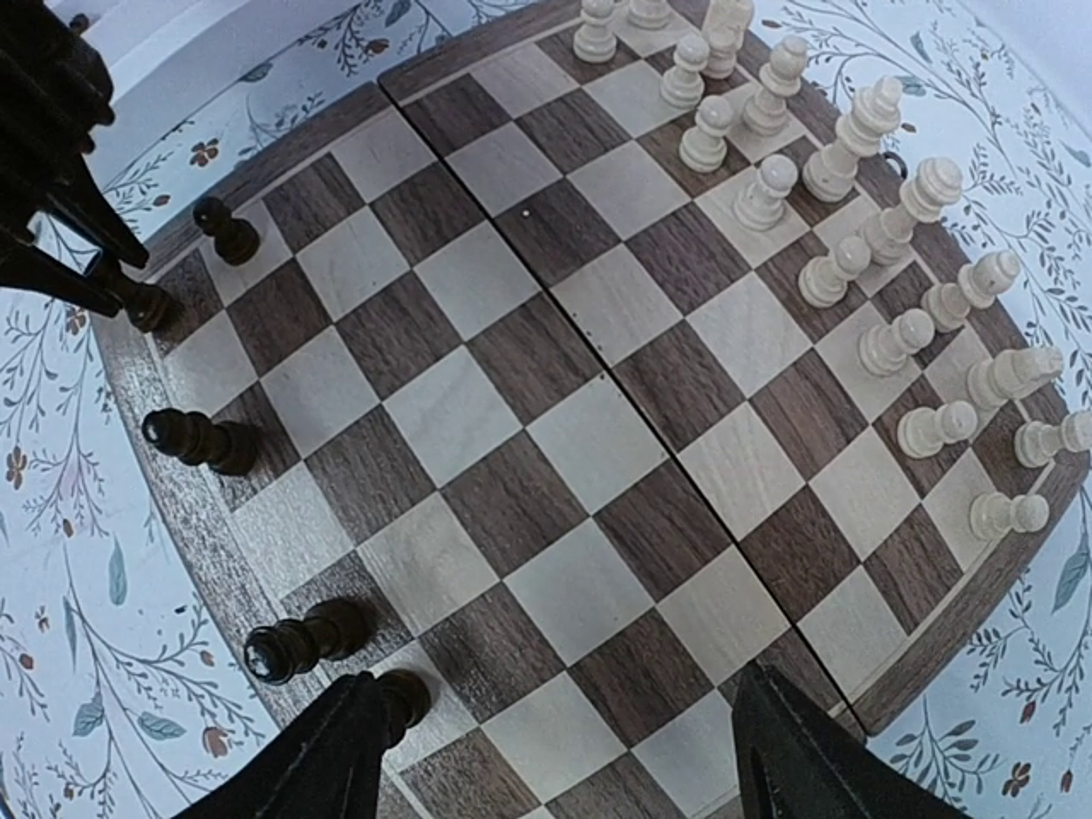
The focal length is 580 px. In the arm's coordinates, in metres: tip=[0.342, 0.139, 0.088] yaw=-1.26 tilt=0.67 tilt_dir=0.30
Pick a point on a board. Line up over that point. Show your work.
Board: at (601, 473)
Spot straight below the gripper: (554, 646)
Gap right in the image: about 0.014 m
Gap up in the image: about 0.048 m
Image right, in the arm's axes = (cos(yaw), sin(yaw)) = (cos(-1.26), sin(-1.26)) = (0.306, -0.952)
Image up, in the arm's axes = (-sin(yaw), cos(yaw)) = (0.952, 0.306)
Move = gap right * image right + gap up * image up = 0.014 * (0.306, -0.952) + 0.048 * (0.952, 0.306) = (0.050, 0.001) m
Goal = tip + move = (0.342, 0.139) + (0.050, 0.001) = (0.392, 0.140) m
Length of the move = sqrt(0.050^2 + 0.001^2) = 0.050 m
Already lined up (within 0.02 m)? 0.050 >= 0.02, so no
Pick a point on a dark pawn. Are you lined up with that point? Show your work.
Dark pawn: at (236, 239)
Spot straight below the gripper: (554, 646)
Gap right in the image: about -0.100 m
Gap up in the image: about 0.123 m
Image right, in the arm's axes = (cos(yaw), sin(yaw)) = (cos(-1.26), sin(-1.26)) = (0.306, -0.952)
Image up, in the arm's axes = (-sin(yaw), cos(yaw)) = (0.952, 0.306)
Move = gap right * image right + gap up * image up = -0.100 * (0.306, -0.952) + 0.123 * (0.952, 0.306) = (0.086, 0.133) m
Goal = tip + move = (0.342, 0.139) + (0.086, 0.133) = (0.428, 0.272) m
Length of the move = sqrt(0.086^2 + 0.133^2) = 0.158 m
Lined up (within 0.02 m)? 0.158 >= 0.02, so no
